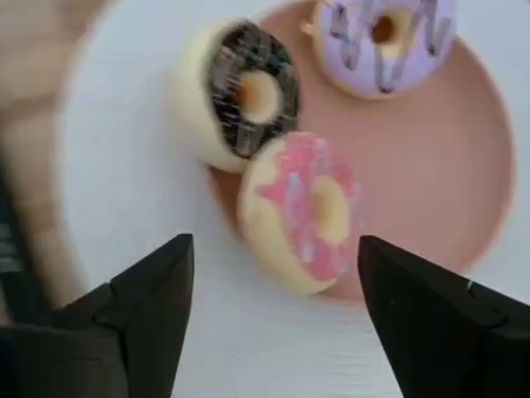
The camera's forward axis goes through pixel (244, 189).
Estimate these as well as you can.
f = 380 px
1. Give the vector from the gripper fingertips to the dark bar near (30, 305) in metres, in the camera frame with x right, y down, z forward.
(-0.131, 0.046, 0.105)
